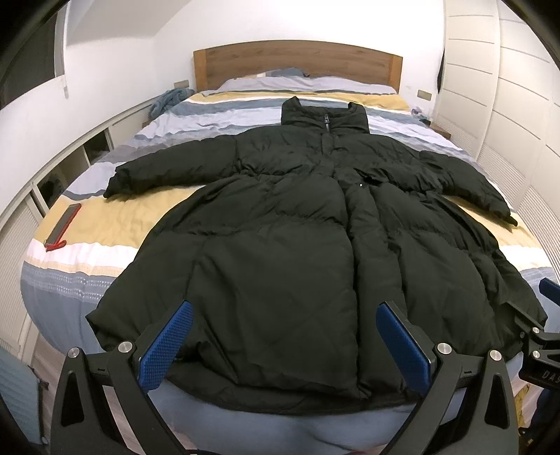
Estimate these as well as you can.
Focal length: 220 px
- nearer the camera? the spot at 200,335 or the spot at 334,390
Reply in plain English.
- The spot at 334,390, by the look of it.
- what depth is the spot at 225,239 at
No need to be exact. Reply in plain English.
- The depth is 229 mm.
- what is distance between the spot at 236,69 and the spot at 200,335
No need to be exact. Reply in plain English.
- That's roughly 2051 mm.
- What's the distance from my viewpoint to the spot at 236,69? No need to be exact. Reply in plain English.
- Around 1439 mm.
